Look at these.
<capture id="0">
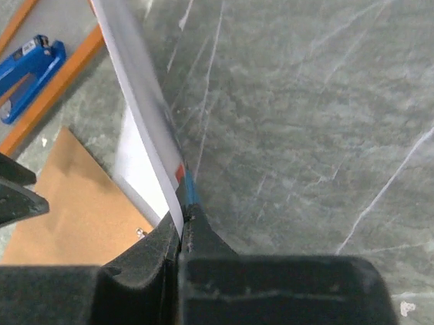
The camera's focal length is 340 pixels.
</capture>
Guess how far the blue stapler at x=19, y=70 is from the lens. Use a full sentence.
The distance between the lens and the blue stapler at x=19, y=70 is 39.4 cm.
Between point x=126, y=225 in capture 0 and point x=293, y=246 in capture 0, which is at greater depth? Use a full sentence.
Between point x=126, y=225 in capture 0 and point x=293, y=246 in capture 0, the object deeper in the scene is point x=126, y=225 in capture 0.
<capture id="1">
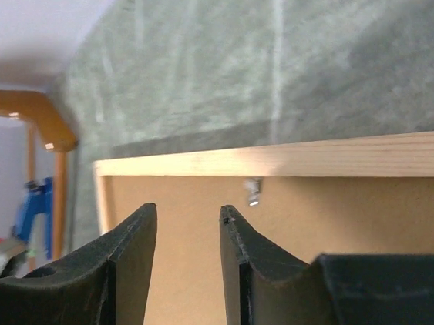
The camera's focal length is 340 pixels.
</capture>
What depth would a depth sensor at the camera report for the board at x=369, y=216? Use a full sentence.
The distance from the camera to the board at x=369, y=216 is 13.6 cm.
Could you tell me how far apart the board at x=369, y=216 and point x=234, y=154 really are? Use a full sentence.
The distance separating the board at x=369, y=216 and point x=234, y=154 is roughly 7.1 cm.
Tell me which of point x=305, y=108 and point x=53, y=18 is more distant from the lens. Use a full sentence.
Measured from the camera, the farther of point x=305, y=108 and point x=53, y=18 is point x=53, y=18.
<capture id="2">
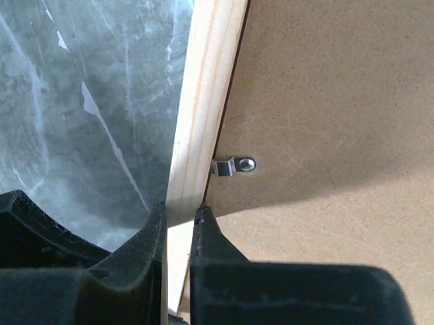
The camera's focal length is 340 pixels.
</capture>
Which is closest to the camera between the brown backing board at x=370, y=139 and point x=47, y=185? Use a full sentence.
Of the brown backing board at x=370, y=139 and point x=47, y=185, nearest the camera position is the brown backing board at x=370, y=139.
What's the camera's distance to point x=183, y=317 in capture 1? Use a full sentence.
The estimated depth of point x=183, y=317 in capture 1 from the camera is 24.8 cm.
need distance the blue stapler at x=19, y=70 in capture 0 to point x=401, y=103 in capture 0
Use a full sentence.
The Euclidean distance from the blue stapler at x=19, y=70 in capture 0 to point x=401, y=103 in capture 0 measures 40.6 cm.
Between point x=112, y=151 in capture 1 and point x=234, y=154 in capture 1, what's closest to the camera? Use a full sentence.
Between point x=112, y=151 in capture 1 and point x=234, y=154 in capture 1, the lens is nearest to point x=234, y=154 in capture 1.
